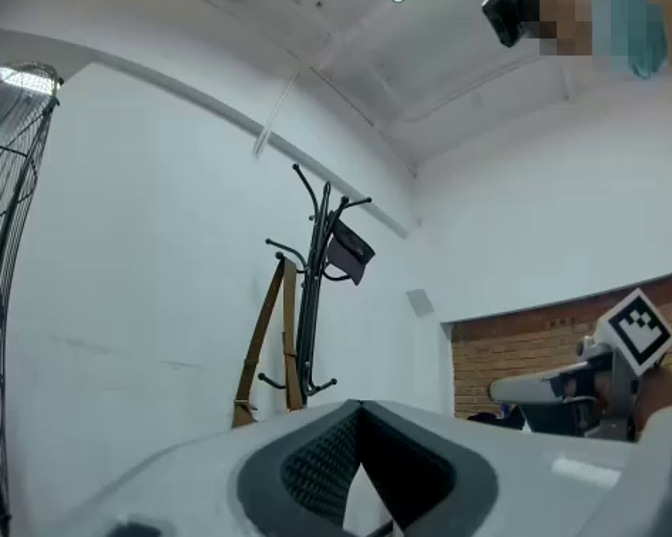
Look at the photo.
which one closer to camera, point column 462, row 187 or the rack @ column 315, row 291?
rack @ column 315, row 291
I want to know how far point column 462, row 409 is from the camera. I need it in m. Number only.
1.16
Can you tell if point column 208, row 413 is closer to the camera than point column 379, row 185?
Yes.
Can you estimate how far the rack @ column 315, row 291 is from point column 462, row 187? I need it in m. Number only.
1.78
At what distance from the camera does point column 442, row 214 appear? I need it in m. Number only.
1.75
Hey, which is nearer the camera, point column 239, row 278 or point column 474, row 171?
point column 239, row 278
Point column 462, row 409 is how far from point column 208, row 413? I need it in m. Number only.
1.54
